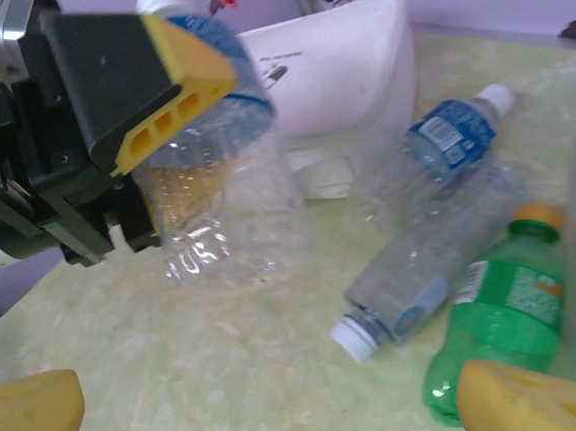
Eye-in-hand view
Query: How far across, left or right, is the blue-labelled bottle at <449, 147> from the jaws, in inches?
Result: 6 in right
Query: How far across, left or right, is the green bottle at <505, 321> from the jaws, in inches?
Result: 5 in right
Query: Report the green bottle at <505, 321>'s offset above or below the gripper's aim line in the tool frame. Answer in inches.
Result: 3 in down
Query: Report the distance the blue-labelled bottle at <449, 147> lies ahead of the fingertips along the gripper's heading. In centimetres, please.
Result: 25 cm
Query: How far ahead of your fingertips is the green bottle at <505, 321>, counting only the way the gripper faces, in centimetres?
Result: 11 cm
